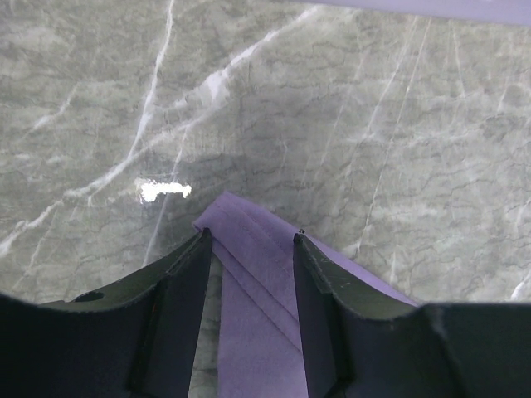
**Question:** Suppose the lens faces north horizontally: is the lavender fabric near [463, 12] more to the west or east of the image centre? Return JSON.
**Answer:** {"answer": "east"}

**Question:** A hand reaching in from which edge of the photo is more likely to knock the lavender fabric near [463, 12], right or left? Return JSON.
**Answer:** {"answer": "right"}

